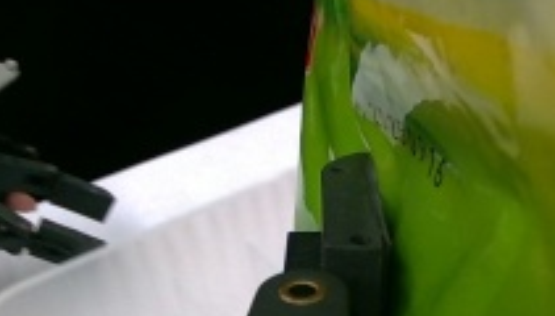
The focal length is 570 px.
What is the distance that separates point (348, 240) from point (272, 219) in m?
0.274

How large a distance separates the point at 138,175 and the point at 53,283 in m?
0.269

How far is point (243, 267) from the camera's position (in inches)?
13.73

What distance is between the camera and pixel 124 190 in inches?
21.04

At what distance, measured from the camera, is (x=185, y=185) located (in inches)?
20.82

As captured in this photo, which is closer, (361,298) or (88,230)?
(361,298)

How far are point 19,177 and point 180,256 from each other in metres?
0.136

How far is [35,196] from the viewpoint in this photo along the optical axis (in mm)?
405

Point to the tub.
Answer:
[143,301]

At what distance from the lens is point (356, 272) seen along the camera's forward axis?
0.080 m

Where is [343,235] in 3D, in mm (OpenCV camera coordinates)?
(10, 11, 82)

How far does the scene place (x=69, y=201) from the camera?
1.343ft

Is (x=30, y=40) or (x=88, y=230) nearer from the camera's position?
(x=88, y=230)

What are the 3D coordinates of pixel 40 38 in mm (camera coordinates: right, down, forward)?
(-381, -194, 977)

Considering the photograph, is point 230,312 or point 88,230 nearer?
point 230,312

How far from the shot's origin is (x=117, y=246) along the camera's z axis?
0.307 meters

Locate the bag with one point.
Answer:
(472, 130)

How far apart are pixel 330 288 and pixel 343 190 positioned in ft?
0.076

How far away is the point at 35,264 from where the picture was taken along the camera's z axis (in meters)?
0.459
